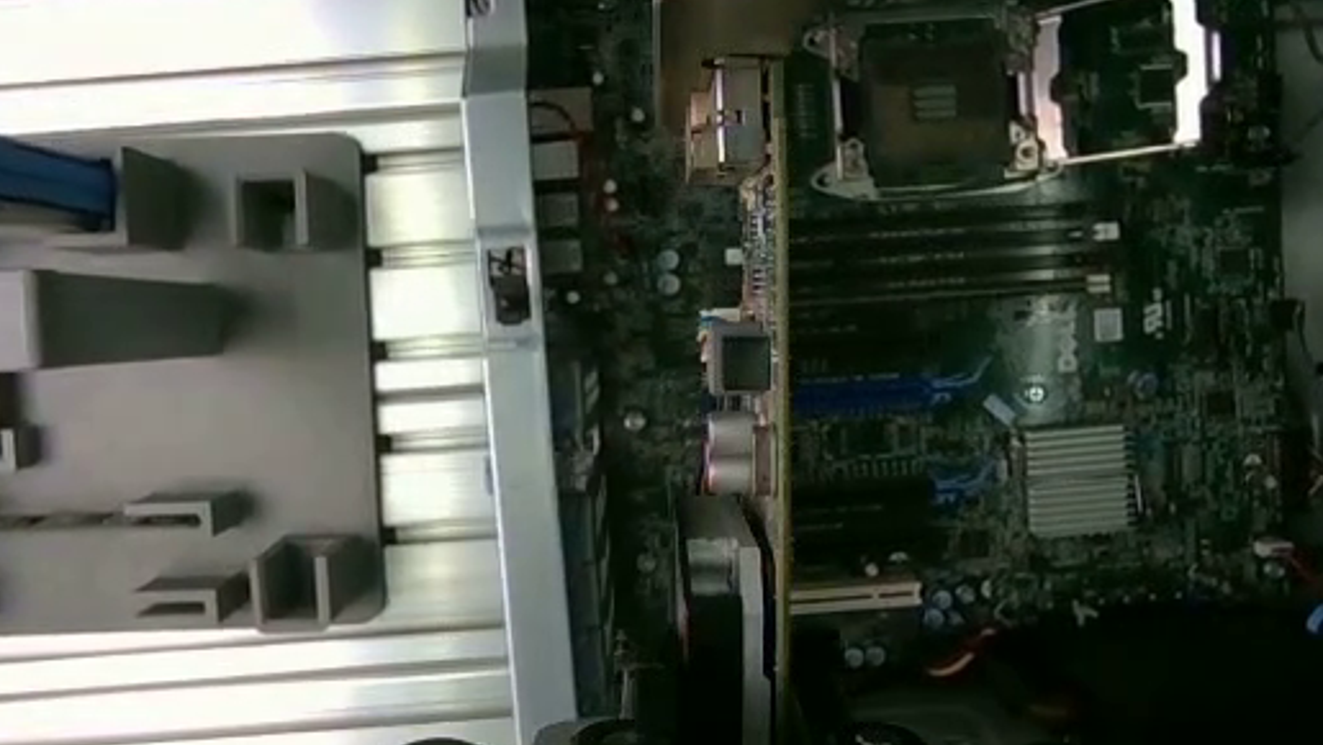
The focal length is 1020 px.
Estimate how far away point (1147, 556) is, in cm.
42.5
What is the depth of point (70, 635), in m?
0.440
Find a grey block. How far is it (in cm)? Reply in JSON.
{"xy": [11, 319], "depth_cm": 28.4}
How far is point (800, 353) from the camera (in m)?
0.416
